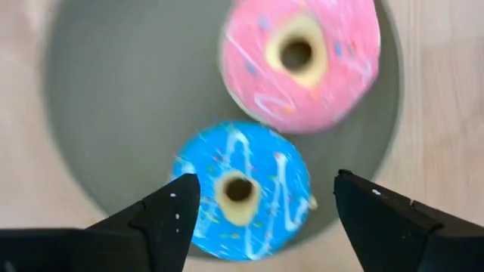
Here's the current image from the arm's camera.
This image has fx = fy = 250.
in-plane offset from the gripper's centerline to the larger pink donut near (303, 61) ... right by 2 cm / up by 5 cm
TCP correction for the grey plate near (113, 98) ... left by 10 cm / up by 2 cm
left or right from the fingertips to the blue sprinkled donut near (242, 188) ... left
